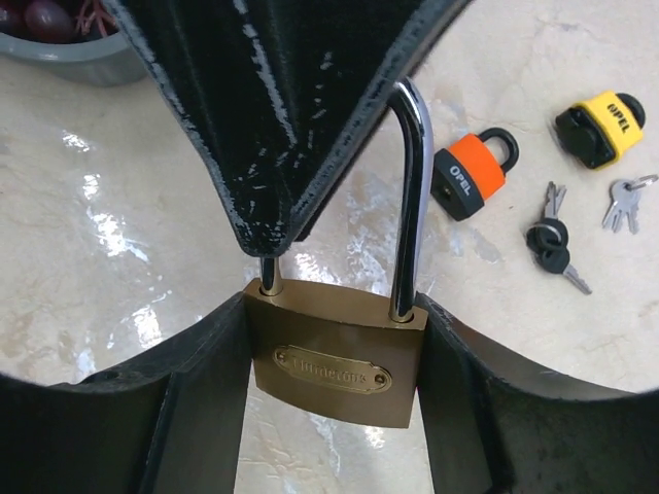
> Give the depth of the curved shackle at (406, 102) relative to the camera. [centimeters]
8.8 cm or so.
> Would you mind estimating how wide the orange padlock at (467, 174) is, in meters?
0.041 m wide.
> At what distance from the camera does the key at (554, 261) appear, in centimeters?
That's 27.8 cm.
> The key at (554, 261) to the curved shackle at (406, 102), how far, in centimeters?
Estimated: 23.7 cm.
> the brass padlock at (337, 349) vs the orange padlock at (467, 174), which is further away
The orange padlock is farther.
